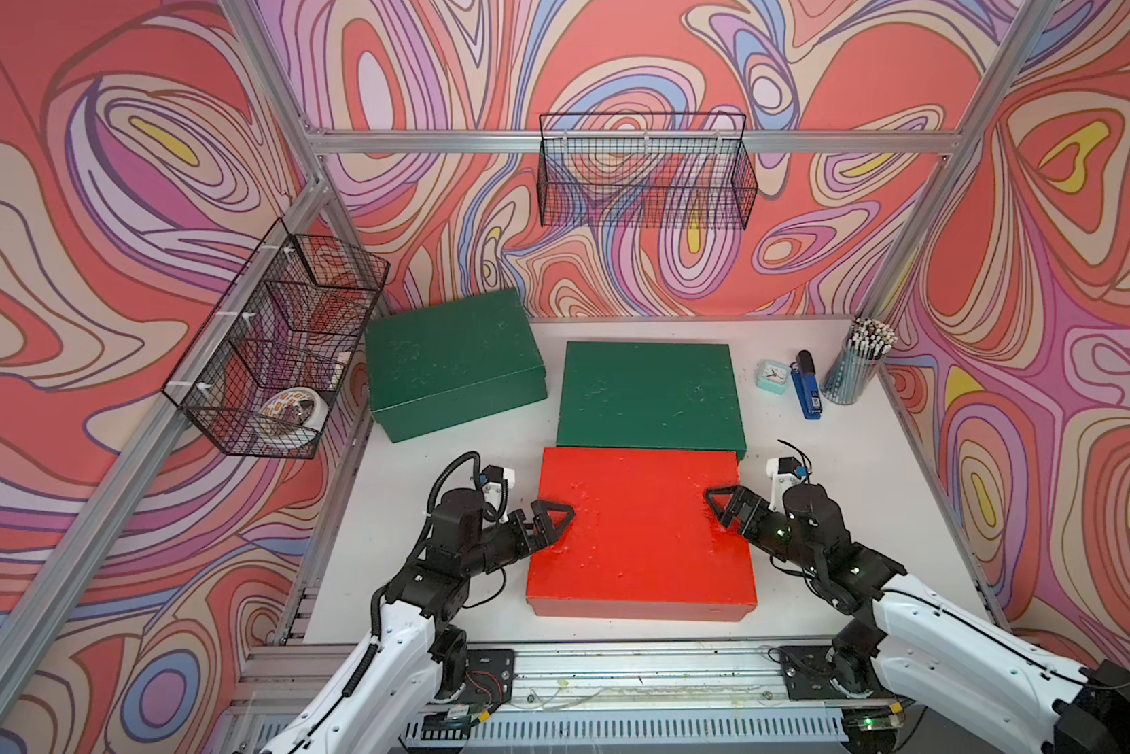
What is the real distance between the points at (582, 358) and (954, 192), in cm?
78.8
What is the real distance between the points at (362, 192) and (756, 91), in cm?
77.5
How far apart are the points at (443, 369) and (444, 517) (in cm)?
41.1
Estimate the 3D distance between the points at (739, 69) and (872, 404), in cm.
71.0
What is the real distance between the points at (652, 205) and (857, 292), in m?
0.57
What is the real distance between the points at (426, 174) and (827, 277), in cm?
91.7
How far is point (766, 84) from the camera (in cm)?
86.4
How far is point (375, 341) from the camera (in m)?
1.03
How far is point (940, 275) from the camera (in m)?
1.04
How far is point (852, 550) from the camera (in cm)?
65.6
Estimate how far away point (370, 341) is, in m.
1.03
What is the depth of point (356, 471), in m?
0.99
